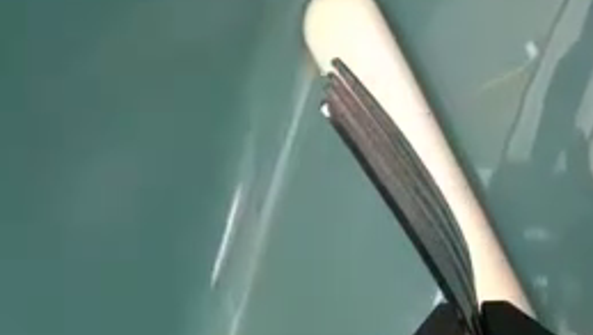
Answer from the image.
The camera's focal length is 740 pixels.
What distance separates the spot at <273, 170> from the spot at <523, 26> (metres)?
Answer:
0.068 m
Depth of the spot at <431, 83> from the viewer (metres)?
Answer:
0.167 m
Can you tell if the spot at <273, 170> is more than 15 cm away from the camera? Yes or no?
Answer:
yes
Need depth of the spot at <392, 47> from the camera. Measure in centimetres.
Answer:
16.6 cm
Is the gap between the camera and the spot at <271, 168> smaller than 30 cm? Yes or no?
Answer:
yes
